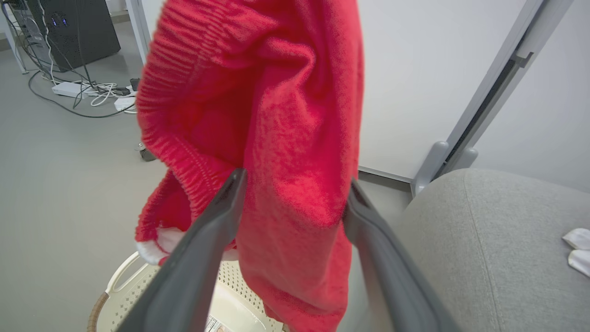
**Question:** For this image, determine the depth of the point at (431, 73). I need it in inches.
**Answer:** That's 21.2 in.

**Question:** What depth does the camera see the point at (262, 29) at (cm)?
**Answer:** The point at (262, 29) sits about 8.0 cm away.

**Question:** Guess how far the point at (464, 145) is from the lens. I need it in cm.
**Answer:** That's 62.3 cm.

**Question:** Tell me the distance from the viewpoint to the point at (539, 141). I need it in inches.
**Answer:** Depth: 21.5 in.

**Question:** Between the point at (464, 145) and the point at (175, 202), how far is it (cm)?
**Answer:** I get 74.7 cm.

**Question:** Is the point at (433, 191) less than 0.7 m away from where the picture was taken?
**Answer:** yes

